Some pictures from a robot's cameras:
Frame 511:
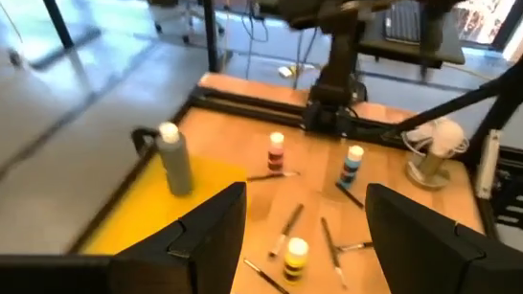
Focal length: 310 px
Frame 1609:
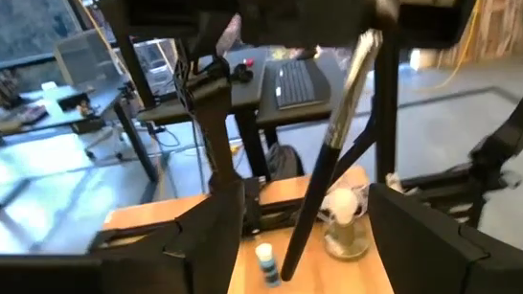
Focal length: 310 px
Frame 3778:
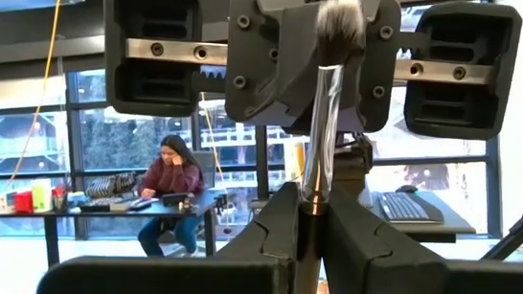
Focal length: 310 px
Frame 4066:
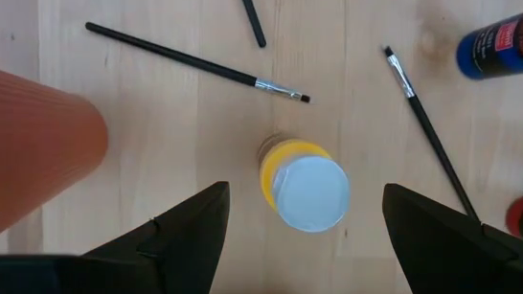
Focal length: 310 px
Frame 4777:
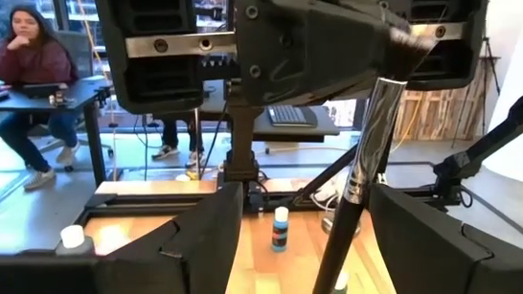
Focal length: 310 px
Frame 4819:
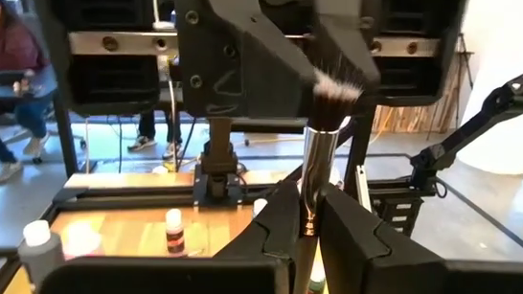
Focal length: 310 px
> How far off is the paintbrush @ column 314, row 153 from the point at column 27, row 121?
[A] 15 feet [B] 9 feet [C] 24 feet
B
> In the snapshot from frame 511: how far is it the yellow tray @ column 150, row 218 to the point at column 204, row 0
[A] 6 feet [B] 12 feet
A
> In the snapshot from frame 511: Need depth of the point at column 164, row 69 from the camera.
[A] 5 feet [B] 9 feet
B
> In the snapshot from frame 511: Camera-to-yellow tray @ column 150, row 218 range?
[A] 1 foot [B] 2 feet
B
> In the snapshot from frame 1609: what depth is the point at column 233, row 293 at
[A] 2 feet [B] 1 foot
A
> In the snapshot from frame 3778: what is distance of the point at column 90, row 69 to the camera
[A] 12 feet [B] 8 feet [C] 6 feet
A
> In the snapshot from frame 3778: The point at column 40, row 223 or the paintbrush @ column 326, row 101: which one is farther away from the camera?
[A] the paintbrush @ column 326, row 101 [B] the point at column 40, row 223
B
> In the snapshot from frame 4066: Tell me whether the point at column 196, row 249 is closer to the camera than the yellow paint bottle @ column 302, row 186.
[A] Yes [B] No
A
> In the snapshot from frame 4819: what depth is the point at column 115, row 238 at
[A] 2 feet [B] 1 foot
A
